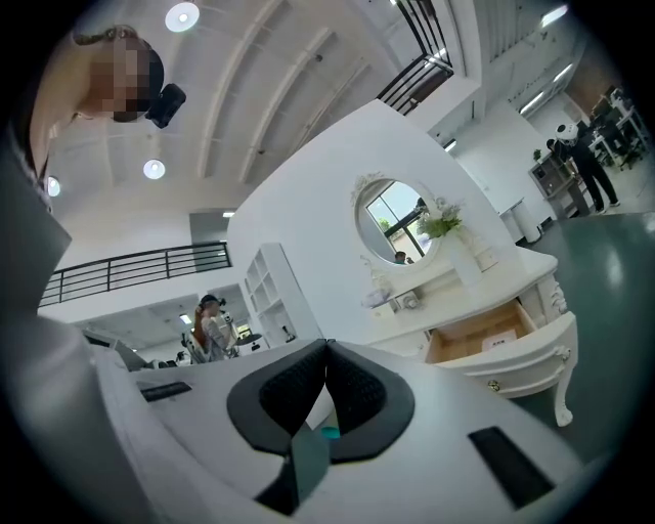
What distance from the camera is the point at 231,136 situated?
344.1cm

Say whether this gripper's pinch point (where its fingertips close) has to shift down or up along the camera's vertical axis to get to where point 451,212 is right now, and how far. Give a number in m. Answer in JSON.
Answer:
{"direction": "up", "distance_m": 0.248}

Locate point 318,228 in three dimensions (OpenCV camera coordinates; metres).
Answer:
(-0.083, -0.287, 1.331)

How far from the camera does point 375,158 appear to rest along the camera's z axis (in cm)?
88.5

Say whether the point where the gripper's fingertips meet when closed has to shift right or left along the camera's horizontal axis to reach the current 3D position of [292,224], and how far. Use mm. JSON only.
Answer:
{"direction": "left", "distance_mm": 377}

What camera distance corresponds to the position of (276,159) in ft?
15.564

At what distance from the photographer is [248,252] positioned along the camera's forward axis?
2.642 m

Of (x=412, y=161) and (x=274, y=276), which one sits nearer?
(x=412, y=161)

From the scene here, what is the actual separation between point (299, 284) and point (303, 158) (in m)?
1.312

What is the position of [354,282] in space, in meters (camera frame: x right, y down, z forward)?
(0.200, 0.163, 1.158)

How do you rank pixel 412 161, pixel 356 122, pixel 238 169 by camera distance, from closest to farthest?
1. pixel 412 161
2. pixel 356 122
3. pixel 238 169

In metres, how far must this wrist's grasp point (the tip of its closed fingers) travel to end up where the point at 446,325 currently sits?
0.575

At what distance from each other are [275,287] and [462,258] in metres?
1.517

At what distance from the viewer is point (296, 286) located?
65.92 inches

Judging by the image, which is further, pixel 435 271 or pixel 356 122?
pixel 356 122

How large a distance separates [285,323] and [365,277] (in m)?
1.319

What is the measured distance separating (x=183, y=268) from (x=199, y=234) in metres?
1.168

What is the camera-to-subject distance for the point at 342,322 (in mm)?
1318

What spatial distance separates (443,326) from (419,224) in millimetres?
413

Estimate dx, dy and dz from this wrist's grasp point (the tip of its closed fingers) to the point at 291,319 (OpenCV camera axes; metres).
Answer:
(-0.361, 0.527, 1.354)

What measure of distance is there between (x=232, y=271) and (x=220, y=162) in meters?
3.722

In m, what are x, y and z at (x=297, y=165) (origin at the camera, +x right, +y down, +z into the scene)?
(-0.316, -0.985, 1.417)

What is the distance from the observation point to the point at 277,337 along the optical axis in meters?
1.962

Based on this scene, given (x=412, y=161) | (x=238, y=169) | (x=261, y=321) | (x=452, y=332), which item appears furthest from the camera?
(x=238, y=169)

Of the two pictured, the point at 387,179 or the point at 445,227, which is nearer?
the point at 445,227

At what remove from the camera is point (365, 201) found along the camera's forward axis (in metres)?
1.007

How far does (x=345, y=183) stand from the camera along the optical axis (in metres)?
1.073
